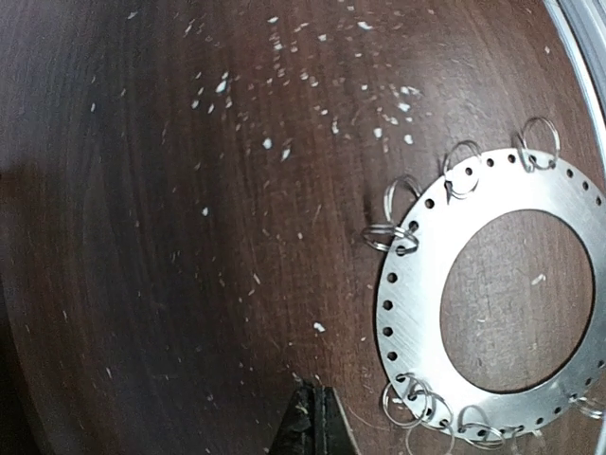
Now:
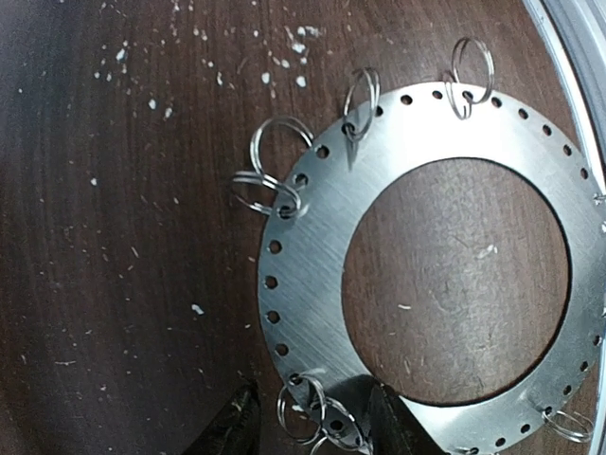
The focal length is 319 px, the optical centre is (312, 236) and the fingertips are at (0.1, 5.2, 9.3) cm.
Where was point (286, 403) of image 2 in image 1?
[389, 397]
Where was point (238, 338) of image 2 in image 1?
[354, 349]
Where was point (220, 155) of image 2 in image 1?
[341, 199]
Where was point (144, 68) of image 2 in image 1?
[252, 105]
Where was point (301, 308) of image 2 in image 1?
[409, 324]
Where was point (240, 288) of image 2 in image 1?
[358, 310]
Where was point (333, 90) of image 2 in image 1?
[434, 150]
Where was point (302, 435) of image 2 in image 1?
[399, 420]
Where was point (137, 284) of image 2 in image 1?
[258, 307]
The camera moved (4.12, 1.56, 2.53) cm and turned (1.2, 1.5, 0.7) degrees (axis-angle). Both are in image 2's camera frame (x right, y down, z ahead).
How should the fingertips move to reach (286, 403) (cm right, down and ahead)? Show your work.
Match in image 1: (389, 397)
Lens distortion: too large to triangulate
Estimated depth: about 10.3 cm
Right of the camera: about -0.9 cm
Down from the camera: about 5.9 cm
From the fingertips = (right, down, depth) - fingertips = (-0.9, 5.9, 10.3) - (0.1, 5.2, 9.3) = (-1.0, 0.7, 1.0) cm
If I closed now, would that point be between the fingertips? maybe
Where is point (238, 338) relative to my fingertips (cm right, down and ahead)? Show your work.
Match in image 1: (354, 349)
Lens distortion: small
Corrected for the turn = (354, 349) rotated by (-1.2, -1.5, -0.7) degrees = (347, 356)
Shift in x = 347 - 238 = 109 px
Pixels from centre = 347 - 312 = 35 px
Depth = (focal length * move right - pixels from centre * move ahead) / shift = (319 * 4.12 - 35 * 2.53) / 109 = (1314.28 - 88.55) / 109 = 1225.73 / 109 = 11.2 cm
Right of the camera: about -2.7 cm
Down from the camera: about 3.8 cm
From the fingertips = (right, down, depth) - fingertips = (-2.7, 3.8, 11.2) - (0.1, 5.2, 9.3) = (-2.8, -1.4, 1.9) cm
If I closed now, would that point be between the fingertips? no
